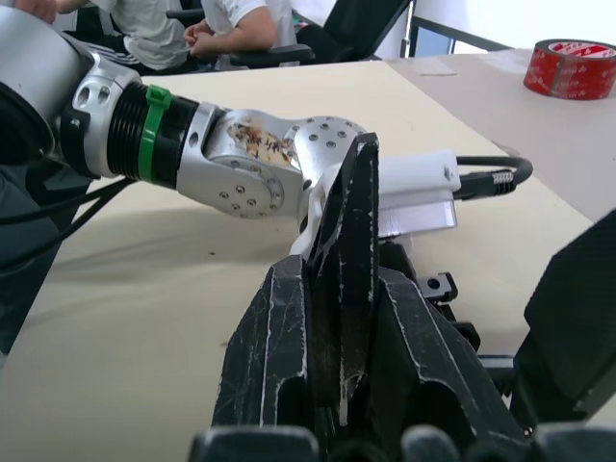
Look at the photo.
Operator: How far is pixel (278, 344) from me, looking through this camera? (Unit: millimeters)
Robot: The depth is 61 millimetres.
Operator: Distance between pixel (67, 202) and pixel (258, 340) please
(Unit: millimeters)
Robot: I get 263 millimetres.
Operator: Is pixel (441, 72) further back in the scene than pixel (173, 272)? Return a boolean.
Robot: true
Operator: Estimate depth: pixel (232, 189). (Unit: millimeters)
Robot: Approximately 224 millimetres.
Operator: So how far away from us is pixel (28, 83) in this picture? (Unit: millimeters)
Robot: 191 millimetres, roughly.
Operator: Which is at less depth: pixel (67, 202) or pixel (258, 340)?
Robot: Pretty sure it's pixel (258, 340).
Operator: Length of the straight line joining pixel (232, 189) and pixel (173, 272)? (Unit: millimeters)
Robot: The distance is about 78 millimetres.
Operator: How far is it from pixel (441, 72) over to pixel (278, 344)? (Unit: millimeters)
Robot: The distance is about 629 millimetres.
